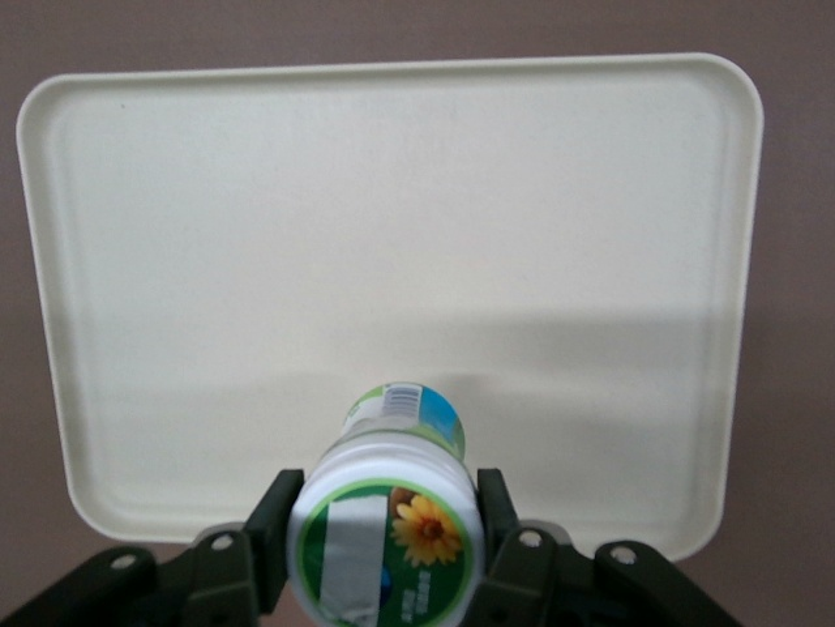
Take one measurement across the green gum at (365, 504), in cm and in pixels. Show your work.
Real size ≈ 4.8 cm
Opposite edges: (294, 504), (476, 504)
Size in the image = 476 − 294 = 182 px
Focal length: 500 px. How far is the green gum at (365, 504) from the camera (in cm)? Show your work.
Depth = focal length × real size ÷ size in the image = 500 × 4.8 ÷ 182 = 13.2 cm
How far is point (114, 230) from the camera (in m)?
0.28
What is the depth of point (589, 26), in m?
0.25
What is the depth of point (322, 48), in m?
0.26
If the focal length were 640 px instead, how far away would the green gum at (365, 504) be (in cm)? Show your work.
Depth = focal length × real size ÷ size in the image = 640 × 4.8 ÷ 182 = 16.9 cm
